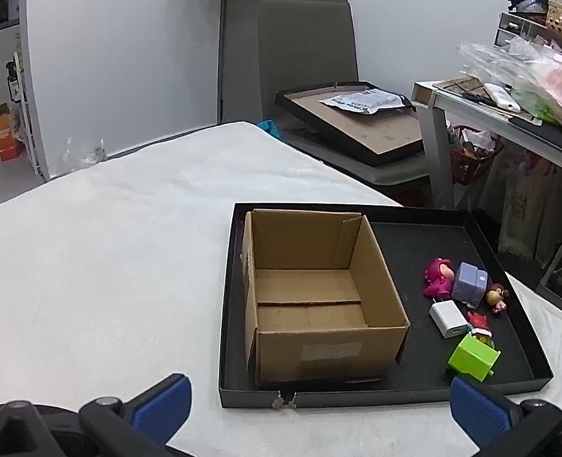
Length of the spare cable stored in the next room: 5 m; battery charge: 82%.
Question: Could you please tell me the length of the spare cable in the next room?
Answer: The spare cable in the next room is 5 m long.

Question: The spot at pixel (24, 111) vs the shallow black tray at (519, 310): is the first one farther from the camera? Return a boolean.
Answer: True

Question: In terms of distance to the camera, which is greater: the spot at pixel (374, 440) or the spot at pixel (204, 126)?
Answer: spot at pixel (204, 126)

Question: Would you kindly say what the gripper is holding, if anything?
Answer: Nothing; it's empty

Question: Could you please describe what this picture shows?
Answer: A robot gripper with blue pads faces a white-covered table, where a black tray holds an open cardboard box and a few small colourful toys, with a grey chair and a cluttered desk behind.

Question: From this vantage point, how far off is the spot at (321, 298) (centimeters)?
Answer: 52.2

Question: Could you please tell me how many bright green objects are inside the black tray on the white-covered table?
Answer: Just one

